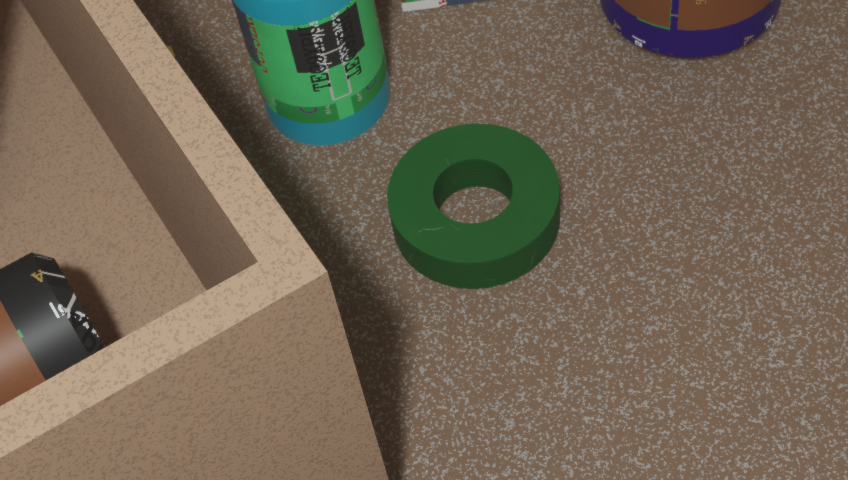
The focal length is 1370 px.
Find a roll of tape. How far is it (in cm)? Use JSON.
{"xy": [487, 241], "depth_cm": 53.3}
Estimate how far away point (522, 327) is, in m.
0.532
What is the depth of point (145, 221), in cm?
57.6
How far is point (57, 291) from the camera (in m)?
0.487
